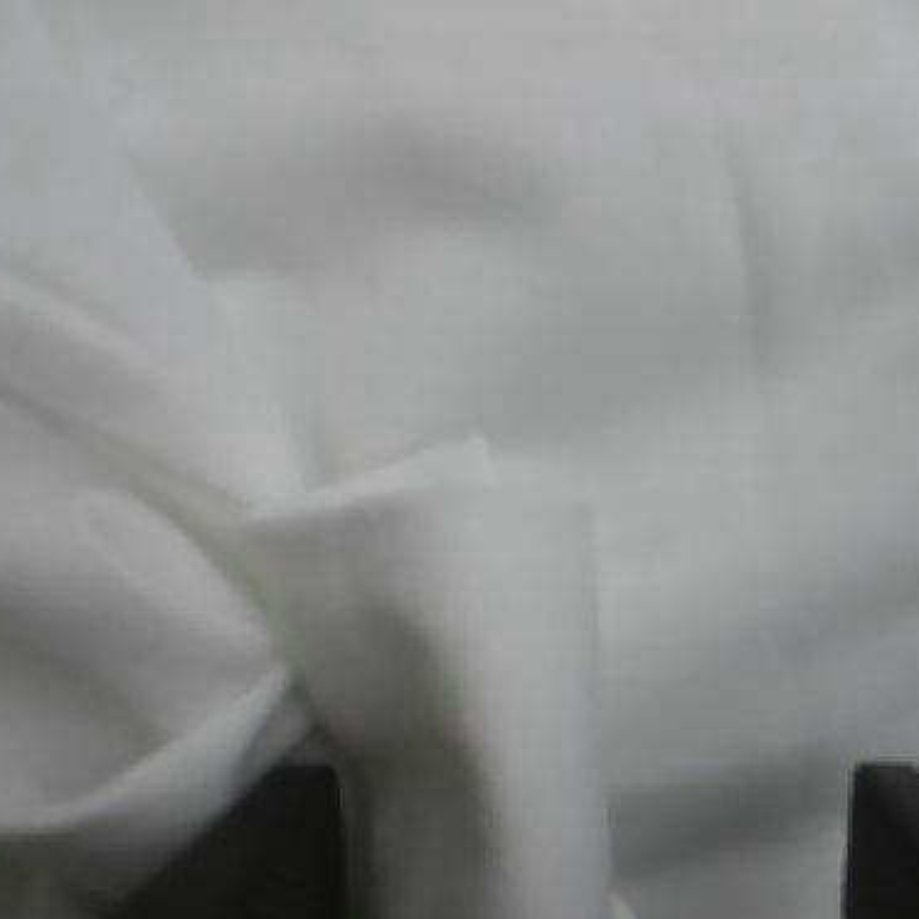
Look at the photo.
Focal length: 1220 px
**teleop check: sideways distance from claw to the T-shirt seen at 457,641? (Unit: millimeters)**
left by 15mm

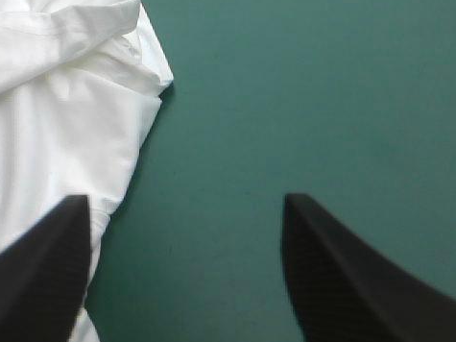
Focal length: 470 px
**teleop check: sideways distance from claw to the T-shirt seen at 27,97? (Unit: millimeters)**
left by 134mm

